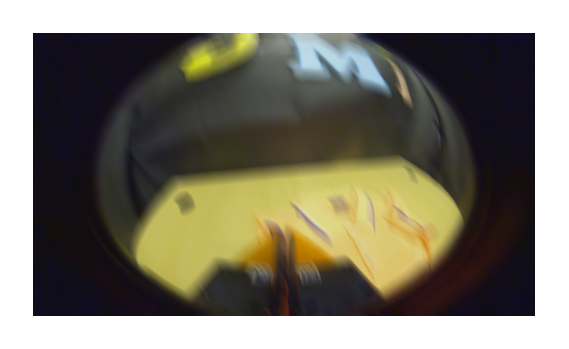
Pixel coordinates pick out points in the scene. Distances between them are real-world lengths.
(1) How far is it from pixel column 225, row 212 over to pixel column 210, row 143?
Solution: 0.258 metres.
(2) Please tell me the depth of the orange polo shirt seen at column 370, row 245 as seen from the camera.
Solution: 0.144 metres.
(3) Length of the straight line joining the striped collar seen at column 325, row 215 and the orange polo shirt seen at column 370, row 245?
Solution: 0.112 metres.
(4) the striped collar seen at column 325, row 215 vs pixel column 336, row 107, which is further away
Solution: Pixel column 336, row 107.
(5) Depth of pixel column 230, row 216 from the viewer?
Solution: 0.243 metres.
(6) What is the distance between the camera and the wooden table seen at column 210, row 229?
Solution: 0.204 metres.
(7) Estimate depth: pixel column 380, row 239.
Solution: 0.148 metres.
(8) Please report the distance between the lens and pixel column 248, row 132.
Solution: 0.341 metres.
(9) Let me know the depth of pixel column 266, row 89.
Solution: 0.280 metres.
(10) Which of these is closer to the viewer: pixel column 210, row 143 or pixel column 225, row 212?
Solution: Pixel column 225, row 212.
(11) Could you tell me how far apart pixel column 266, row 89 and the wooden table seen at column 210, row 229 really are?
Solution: 0.434 metres.
